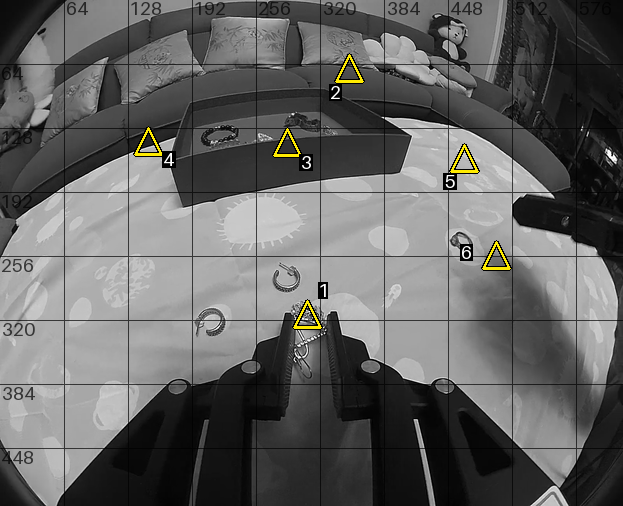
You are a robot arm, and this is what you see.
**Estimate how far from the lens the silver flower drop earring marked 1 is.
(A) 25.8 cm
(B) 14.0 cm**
(B) 14.0 cm

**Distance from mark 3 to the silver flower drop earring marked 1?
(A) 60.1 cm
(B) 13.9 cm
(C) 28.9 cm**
(B) 13.9 cm

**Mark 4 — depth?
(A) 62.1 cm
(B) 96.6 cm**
(A) 62.1 cm

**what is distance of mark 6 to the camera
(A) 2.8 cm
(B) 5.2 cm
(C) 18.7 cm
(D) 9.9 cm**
(C) 18.7 cm

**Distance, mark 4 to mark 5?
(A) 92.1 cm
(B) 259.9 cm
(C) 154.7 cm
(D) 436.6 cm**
(A) 92.1 cm

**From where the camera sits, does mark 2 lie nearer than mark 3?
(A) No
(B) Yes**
(A) No

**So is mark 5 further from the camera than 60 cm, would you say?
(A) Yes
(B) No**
(B) No

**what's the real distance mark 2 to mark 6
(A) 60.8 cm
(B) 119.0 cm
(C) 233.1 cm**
(B) 119.0 cm

